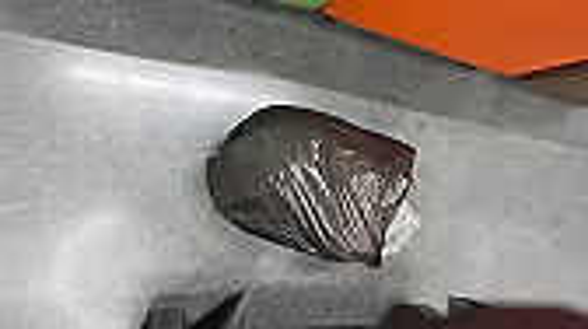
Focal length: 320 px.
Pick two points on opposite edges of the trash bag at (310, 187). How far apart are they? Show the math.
Actual size ≈ 23.1 cm
Endpoints: (291, 247), (334, 118)
Size in pixels = √((334 - 291)² + (247 - 118)²) = 136 px
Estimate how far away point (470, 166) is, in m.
0.963
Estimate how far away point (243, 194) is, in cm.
51.9
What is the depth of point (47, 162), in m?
0.547
